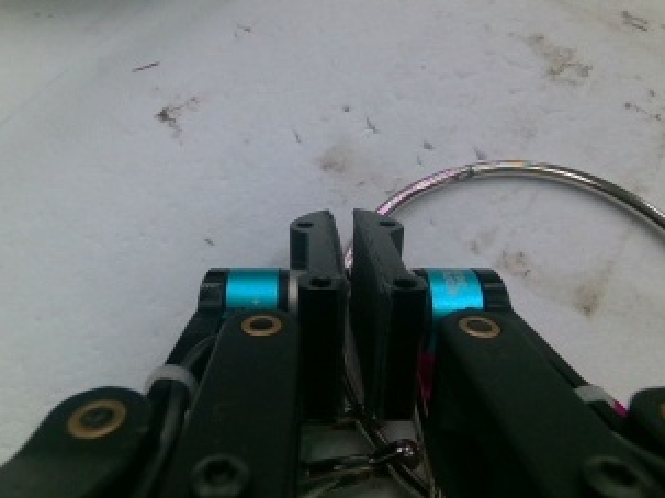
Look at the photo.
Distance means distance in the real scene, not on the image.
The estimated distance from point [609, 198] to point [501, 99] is 3.9 cm.
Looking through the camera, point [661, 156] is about 13.0 cm away.
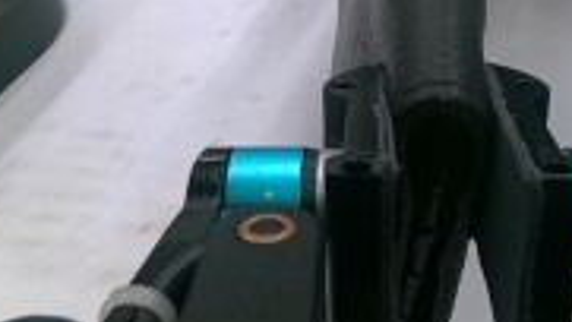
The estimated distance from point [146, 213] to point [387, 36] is 14.0 cm.
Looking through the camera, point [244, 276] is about 6.9 cm away.
